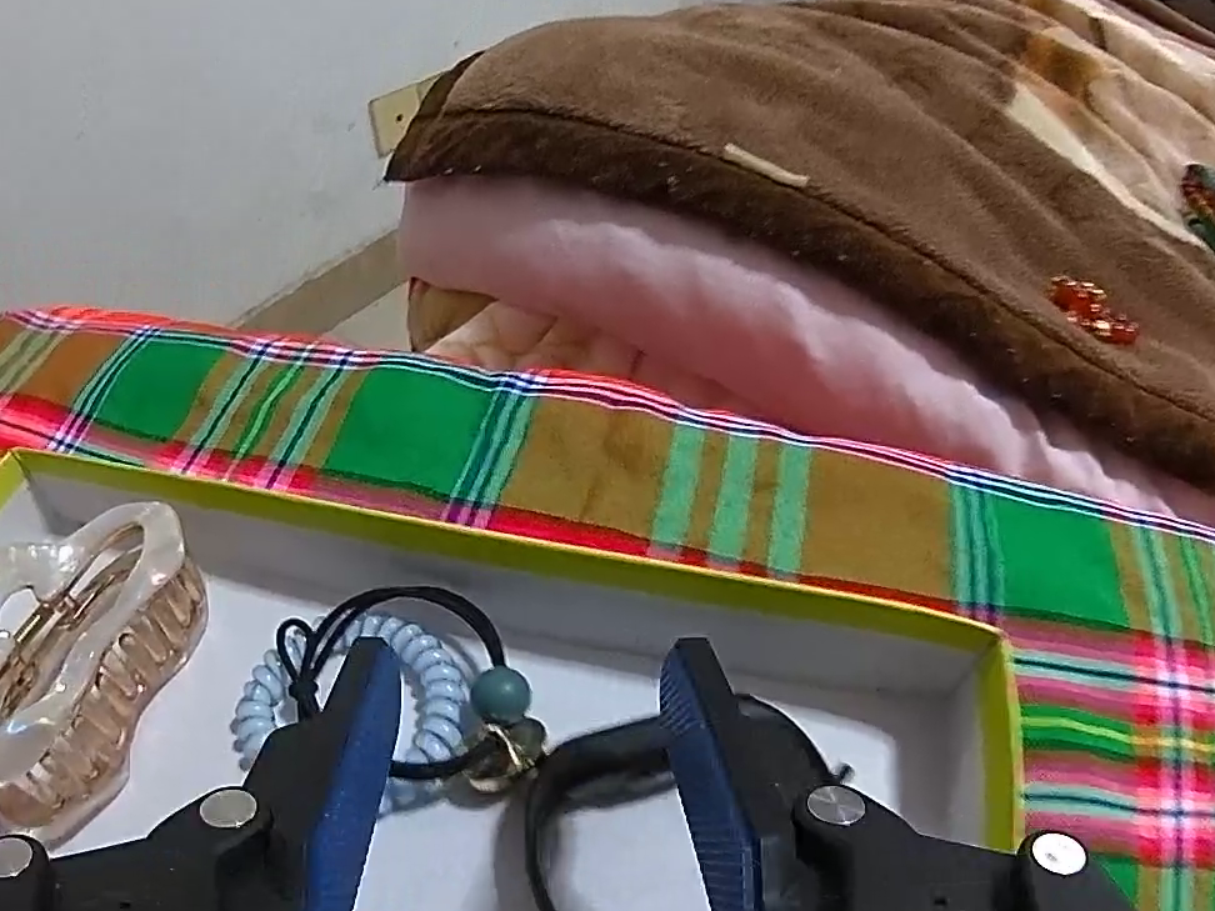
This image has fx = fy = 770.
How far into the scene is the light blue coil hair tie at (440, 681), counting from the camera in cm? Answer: 16.9 cm
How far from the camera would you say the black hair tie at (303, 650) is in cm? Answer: 17.8 cm
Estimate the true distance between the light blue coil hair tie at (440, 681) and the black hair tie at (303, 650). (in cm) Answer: 3.6 cm
